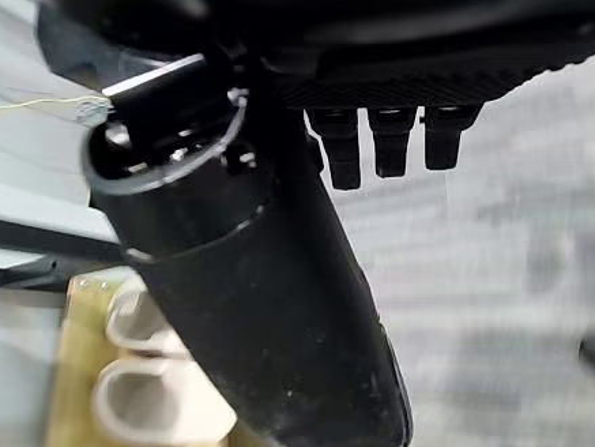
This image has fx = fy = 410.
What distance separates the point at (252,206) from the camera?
about 2.7 in
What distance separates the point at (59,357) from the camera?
about 24.4 in
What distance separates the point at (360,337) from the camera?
about 3.6 in
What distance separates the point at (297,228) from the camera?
about 2.9 in
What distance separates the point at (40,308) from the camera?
about 24.9 in
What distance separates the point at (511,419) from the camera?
about 22.6 in
